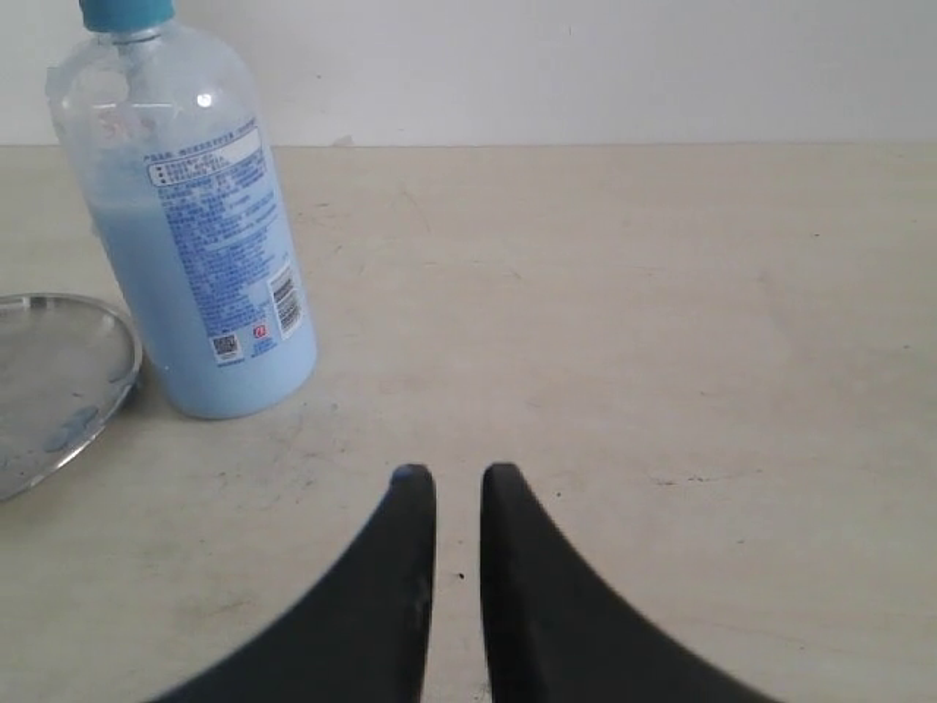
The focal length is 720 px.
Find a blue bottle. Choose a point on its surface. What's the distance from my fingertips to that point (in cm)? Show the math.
Where the fingertips would meet: pixel (463, 513), depth ≈ 12.0 cm
Blue bottle: pixel (199, 235), depth ≈ 32.7 cm
Ahead = object depth − fingertip depth = 32.7 − 12.0 = 20.7 cm
Right of the fingertips ≈ -12.0 cm
Down from the fingertips ≈ -7.1 cm
Distance = √(ahead² + right² + down²) = √(20.7² + (-12.0)² + (-7.1)²) = 25.0 cm
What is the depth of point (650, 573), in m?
0.30
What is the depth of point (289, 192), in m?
0.62
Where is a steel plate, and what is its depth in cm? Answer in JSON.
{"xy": [51, 385], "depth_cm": 42.0}
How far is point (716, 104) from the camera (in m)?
0.62
